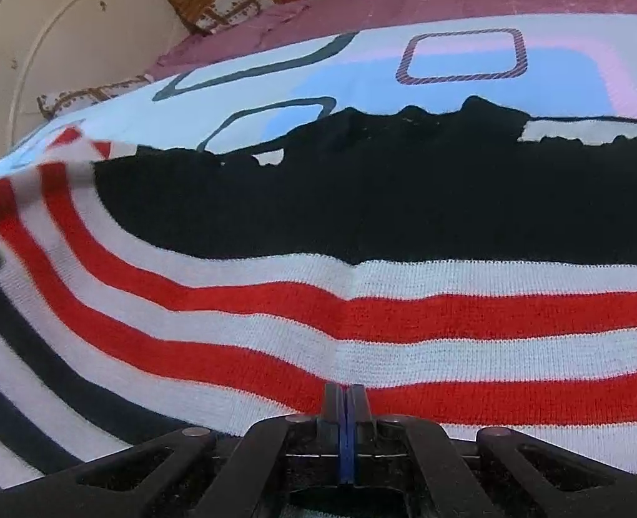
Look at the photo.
Work out how far the bed quilt @ (x=469, y=60) is from the camera's viewpoint. 34.4 centimetres
Tell me if point (x=225, y=282) is farther away than point (x=492, y=355). yes
Camera-to-point (x=448, y=32) range? 39.9 centimetres
